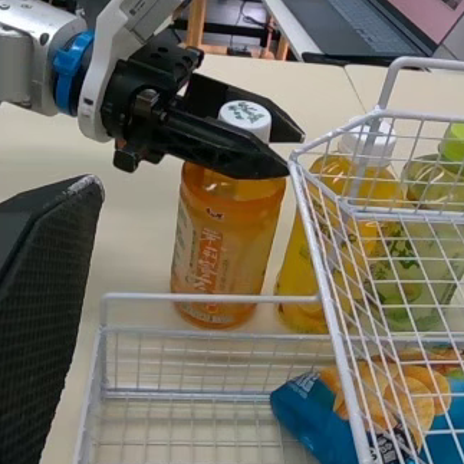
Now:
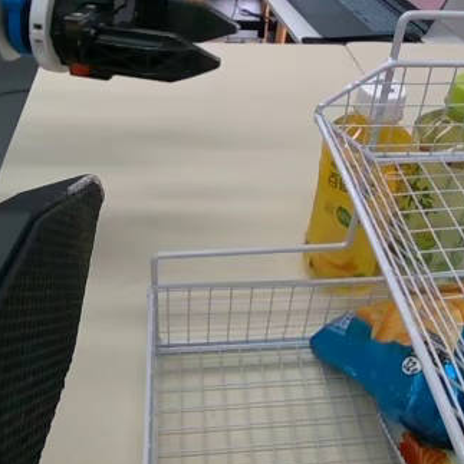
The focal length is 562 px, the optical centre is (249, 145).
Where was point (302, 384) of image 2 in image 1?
[256, 445]
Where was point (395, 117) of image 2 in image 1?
[380, 167]
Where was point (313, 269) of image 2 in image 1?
[283, 315]
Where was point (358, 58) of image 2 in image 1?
[355, 82]
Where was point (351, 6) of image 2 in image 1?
[355, 24]
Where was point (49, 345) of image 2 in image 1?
on the gripper
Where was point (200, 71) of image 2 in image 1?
moved
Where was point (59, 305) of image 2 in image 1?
on the gripper
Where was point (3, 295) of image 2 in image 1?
on the gripper
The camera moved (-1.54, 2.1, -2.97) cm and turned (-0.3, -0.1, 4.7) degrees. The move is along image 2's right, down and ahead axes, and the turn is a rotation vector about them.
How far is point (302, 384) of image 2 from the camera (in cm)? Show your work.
Same point in image 1: (256, 445)
Lens distortion: small
With the camera's turn undone = (256, 445) rotated by (0.3, 0.1, -4.7) degrees = (281, 440)
Shift in y = 440 - 384 = 56 px
Pixels from centre = 440 - 145 = 295 px
Depth = (focal length * move down - pixels from centre * move ahead) / shift = (562 * 2.1 - 295 * (-2.97)) / 56 = (1180.2 - (-876.15)) / 56 = 2056.35 / 56 = 36.7 cm
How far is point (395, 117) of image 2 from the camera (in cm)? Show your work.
Same point in image 1: (380, 167)
Lens distortion: small
With the camera's turn undone = (380, 167) rotated by (0.3, 0.1, -4.7) degrees = (382, 153)
Shift in y = 153 - 117 = 36 px
Pixels from centre = 153 - 145 = 8 px
Depth = (focal length * move down - pixels from centre * move ahead) / shift = (562 * 2.1 - 8 * (-2.97)) / 36 = (1180.2 - (-23.76)) / 36 = 1203.96 / 36 = 33.4 cm
